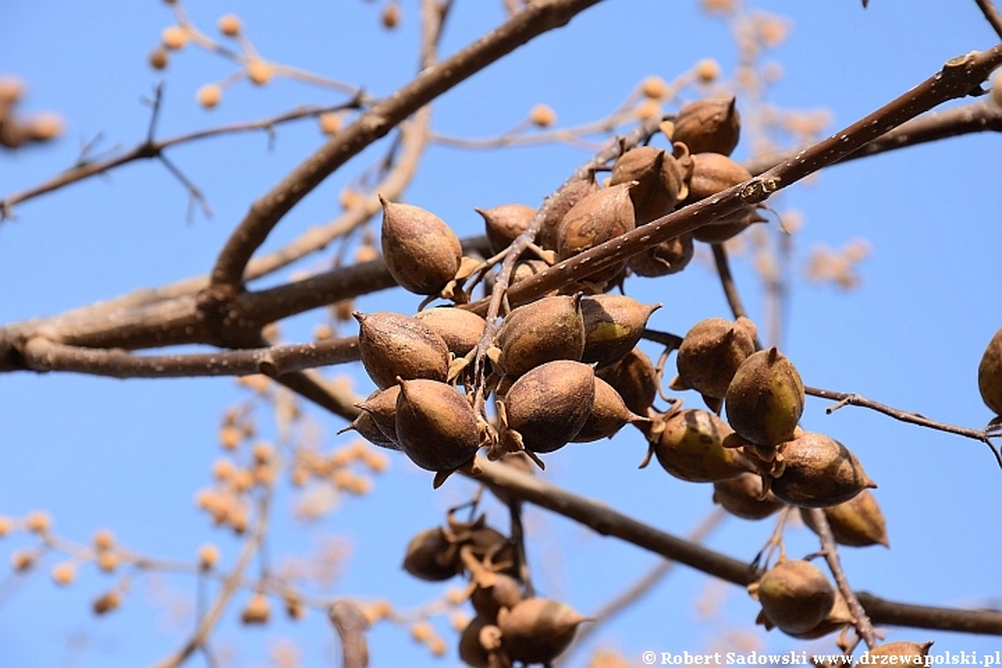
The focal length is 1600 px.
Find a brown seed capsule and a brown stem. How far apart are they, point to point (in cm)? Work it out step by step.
Brown seed capsule: pixel (818, 472), depth ≈ 57.4 cm
Brown stem: pixel (842, 578), depth ≈ 67.3 cm
Offset in the image plane ≈ 6.1 cm
Depth offset = 67.3 − 57.4 = 9.9 cm
Distance = √(offset in the image plane² + depth offset²) = √(6.1² + 9.9²) = 11.6 cm
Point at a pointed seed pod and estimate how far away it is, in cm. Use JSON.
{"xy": [697, 448], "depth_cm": 61.4}
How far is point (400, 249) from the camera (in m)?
0.577
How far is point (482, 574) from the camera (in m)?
0.753
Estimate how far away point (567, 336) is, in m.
0.523
